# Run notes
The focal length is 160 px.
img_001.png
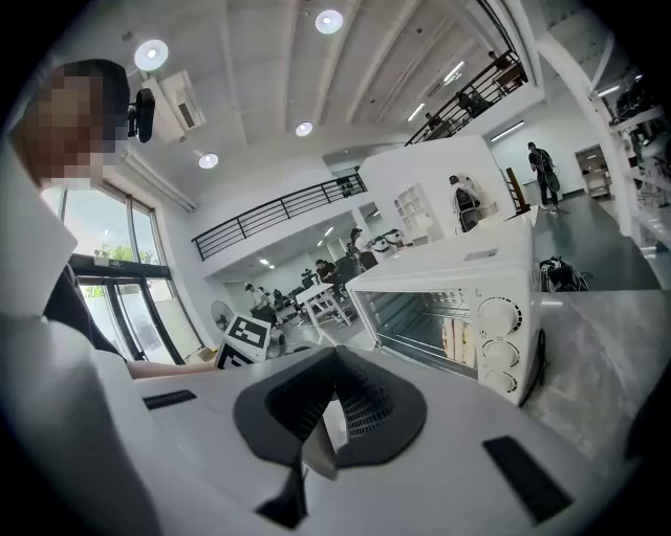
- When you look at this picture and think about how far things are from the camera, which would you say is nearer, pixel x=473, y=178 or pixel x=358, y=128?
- Measured from the camera, the closer of pixel x=473, y=178 and pixel x=358, y=128 is pixel x=473, y=178.
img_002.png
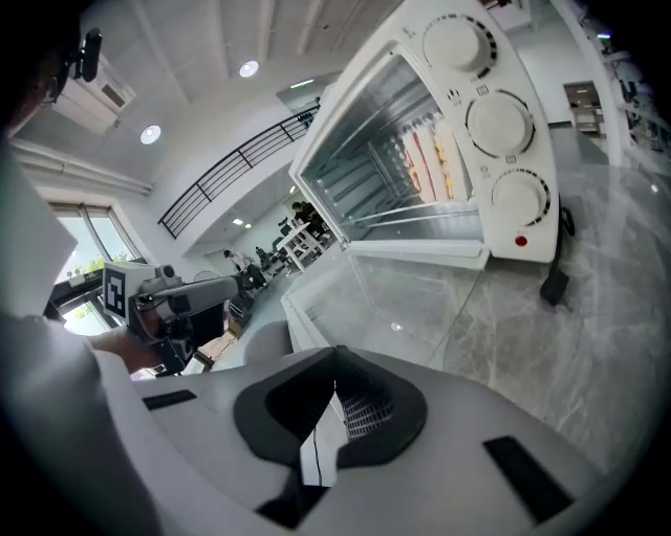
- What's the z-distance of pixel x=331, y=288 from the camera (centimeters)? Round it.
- Looking through the camera, pixel x=331, y=288 is about 38cm away.
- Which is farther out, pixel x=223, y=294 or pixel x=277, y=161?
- Between pixel x=277, y=161 and pixel x=223, y=294, the one that lies farther from the camera is pixel x=277, y=161.
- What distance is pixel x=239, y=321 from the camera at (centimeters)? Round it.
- Measured from the camera, pixel x=239, y=321 is 311cm away.
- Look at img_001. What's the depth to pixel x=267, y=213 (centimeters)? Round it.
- Judging by eye, pixel x=267, y=213 is 454cm from the camera.
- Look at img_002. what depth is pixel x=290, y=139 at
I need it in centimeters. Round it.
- The scene depth at pixel x=290, y=139 is 388cm.
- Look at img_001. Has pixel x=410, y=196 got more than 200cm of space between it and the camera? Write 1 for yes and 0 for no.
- 1
